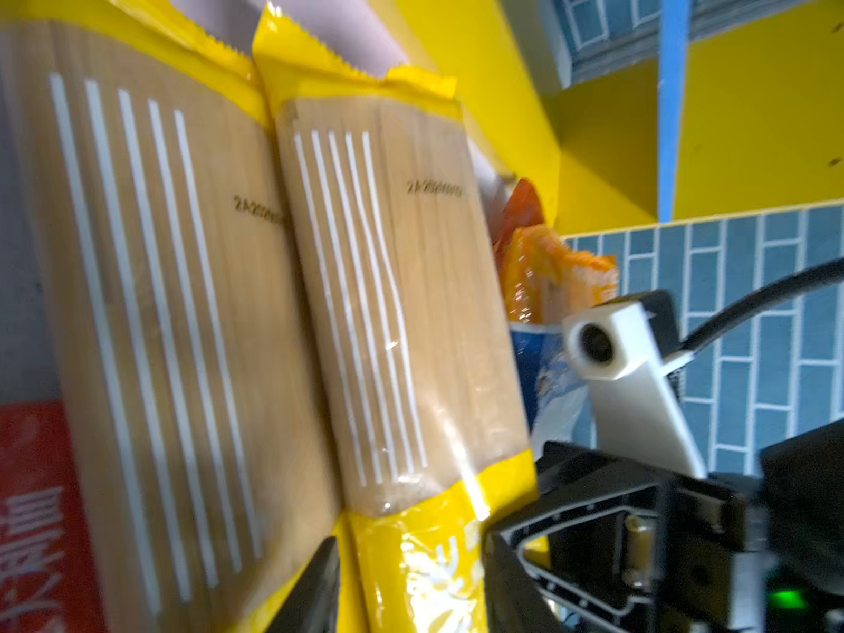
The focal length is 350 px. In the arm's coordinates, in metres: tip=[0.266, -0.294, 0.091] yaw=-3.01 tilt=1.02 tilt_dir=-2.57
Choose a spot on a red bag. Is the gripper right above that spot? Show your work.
Red bag: pixel (3, 546)
Where the gripper would land: (312, 509)
Offset right in the picture: about -0.063 m
Offset up in the picture: about 0.014 m, ignoring height (the point only appears below the landing spot because of the viewpoint)
Picture right, in the arm's axes = (cos(yaw), sin(yaw)) = (cos(-3.01), sin(-3.01)) = (-0.991, -0.131)
Picture up, in the arm's axes = (-sin(yaw), cos(yaw)) = (0.131, -0.991)
Move = offset right * picture right + offset up * picture up = -0.063 * (-0.991, -0.131) + 0.014 * (0.131, -0.991) = (0.064, -0.006) m
Goal = tip + move = (0.266, -0.294) + (0.064, -0.006) = (0.330, -0.300) m
Length of the move = sqrt(0.064^2 + (-0.006)^2) = 0.064 m
Lined up (within 0.02 m)? 0.064 >= 0.02, so no
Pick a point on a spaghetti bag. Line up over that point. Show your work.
Spaghetti bag: pixel (394, 247)
Where the gripper would land: (312, 509)
Offset right in the picture: about 0.026 m
Offset up in the picture: about 0.079 m
Picture right, in the arm's axes = (cos(yaw), sin(yaw)) = (cos(-3.01), sin(-3.01)) = (-0.991, -0.131)
Picture up, in the arm's axes = (-sin(yaw), cos(yaw)) = (0.131, -0.991)
Move = offset right * picture right + offset up * picture up = 0.026 * (-0.991, -0.131) + 0.079 * (0.131, -0.991) = (-0.015, -0.082) m
Goal = tip + move = (0.266, -0.294) + (-0.015, -0.082) = (0.251, -0.376) m
Length of the move = sqrt((-0.015)^2 + (-0.082)^2) = 0.083 m
Lined up before the move (within 0.02 m)? 0.083 >= 0.02, so no
